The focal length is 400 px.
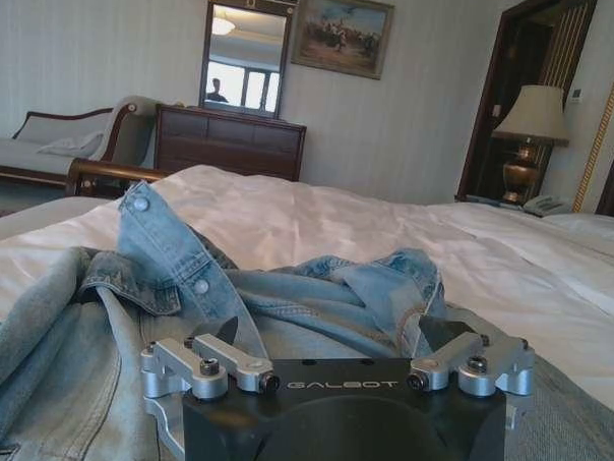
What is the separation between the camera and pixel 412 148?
12.337ft

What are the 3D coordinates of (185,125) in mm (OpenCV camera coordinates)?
(-937, -811, 3101)

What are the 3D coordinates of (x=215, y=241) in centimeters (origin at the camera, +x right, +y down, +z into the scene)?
(-17.1, 2.1, 75.0)

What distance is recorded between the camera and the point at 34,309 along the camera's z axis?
0.312 metres

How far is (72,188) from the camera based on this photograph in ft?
5.510

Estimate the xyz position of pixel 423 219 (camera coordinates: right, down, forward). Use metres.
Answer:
(0.441, -0.043, 1.515)

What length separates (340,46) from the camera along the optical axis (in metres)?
3.484

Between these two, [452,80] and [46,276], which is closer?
[46,276]

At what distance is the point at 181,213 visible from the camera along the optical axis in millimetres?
932

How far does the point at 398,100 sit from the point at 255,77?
1301 millimetres

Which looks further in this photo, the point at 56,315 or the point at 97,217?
the point at 97,217

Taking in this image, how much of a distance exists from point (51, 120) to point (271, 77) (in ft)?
6.217

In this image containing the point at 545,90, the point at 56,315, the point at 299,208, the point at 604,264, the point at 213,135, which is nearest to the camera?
the point at 56,315

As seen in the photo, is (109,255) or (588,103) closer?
(109,255)

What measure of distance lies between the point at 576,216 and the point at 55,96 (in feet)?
12.855

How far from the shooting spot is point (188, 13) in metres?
3.344

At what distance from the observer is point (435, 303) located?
0.382 metres

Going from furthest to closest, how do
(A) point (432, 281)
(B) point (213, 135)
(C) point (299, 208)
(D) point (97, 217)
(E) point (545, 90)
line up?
(B) point (213, 135) → (E) point (545, 90) → (C) point (299, 208) → (D) point (97, 217) → (A) point (432, 281)

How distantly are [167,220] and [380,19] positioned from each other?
357.2 cm

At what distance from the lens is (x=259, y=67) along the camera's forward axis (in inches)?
136.41

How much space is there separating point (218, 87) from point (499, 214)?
277.6 centimetres

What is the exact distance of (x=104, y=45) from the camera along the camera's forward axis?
11.034ft

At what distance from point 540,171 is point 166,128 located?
8.799 feet
